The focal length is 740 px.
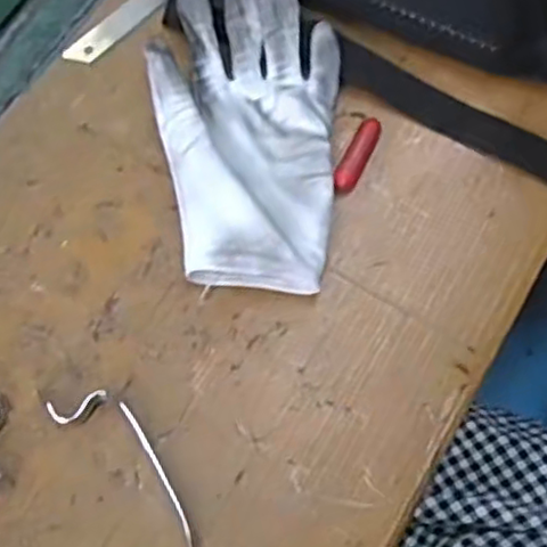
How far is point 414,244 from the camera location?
16.54 inches

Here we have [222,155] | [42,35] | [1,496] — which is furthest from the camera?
[42,35]

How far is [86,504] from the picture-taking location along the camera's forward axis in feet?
1.23

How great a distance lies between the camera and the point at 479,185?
432 mm

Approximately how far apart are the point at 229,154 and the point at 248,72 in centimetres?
5.2

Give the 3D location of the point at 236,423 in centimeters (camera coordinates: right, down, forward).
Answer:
(-1.9, 7.9, 39.0)

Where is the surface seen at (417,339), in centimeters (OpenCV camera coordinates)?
(7.9, 3.6, 40.3)

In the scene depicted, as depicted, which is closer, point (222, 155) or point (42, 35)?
point (222, 155)

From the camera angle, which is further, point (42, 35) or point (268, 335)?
point (42, 35)

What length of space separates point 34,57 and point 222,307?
0.637ft

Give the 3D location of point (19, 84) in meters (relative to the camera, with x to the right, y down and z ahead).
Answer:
(-0.151, -0.113, 0.450)

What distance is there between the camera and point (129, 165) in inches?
17.16

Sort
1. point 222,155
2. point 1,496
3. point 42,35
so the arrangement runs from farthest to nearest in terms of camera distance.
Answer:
point 42,35
point 222,155
point 1,496

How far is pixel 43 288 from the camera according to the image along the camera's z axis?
41.2cm

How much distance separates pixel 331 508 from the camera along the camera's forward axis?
376 millimetres

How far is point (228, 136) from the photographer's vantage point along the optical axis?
426mm

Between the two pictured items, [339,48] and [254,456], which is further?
[339,48]

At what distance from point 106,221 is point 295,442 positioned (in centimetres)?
16.3

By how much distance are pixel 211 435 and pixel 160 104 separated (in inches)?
7.35

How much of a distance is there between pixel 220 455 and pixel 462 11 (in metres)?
0.28

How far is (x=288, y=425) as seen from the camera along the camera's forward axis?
1.278ft

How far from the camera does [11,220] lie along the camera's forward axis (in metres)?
0.42

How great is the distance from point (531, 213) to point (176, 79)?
21.8cm
